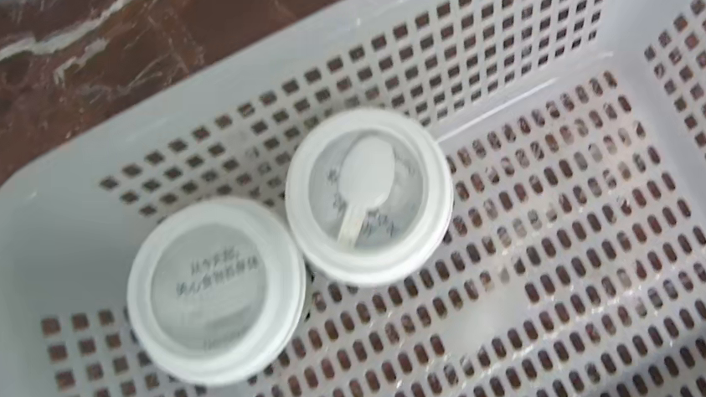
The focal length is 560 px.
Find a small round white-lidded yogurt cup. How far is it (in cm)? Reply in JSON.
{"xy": [215, 274], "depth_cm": 23.3}
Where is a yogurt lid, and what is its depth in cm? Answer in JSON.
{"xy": [366, 179], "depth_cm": 24.1}
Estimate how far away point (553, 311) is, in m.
0.300
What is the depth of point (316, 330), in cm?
30.1
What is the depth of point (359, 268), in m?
0.231
